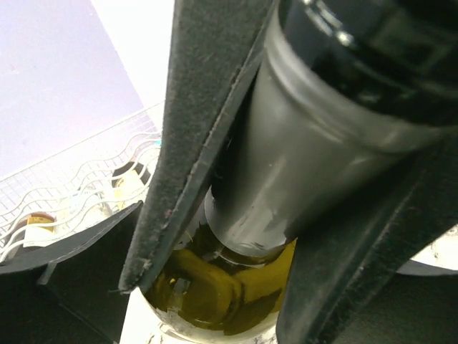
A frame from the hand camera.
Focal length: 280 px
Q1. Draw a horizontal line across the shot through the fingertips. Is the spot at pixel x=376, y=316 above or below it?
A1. In the shot, the spot at pixel x=376, y=316 is below the fingertips.

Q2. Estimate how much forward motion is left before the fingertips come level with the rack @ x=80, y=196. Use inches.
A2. That'd be 6.7 in.

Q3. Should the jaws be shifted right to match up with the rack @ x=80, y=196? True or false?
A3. false

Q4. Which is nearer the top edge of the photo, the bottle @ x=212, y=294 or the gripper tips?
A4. The gripper tips are nearer the top of the photo than the bottle @ x=212, y=294.

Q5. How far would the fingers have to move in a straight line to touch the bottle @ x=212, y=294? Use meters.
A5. Distance is 0.059 m.

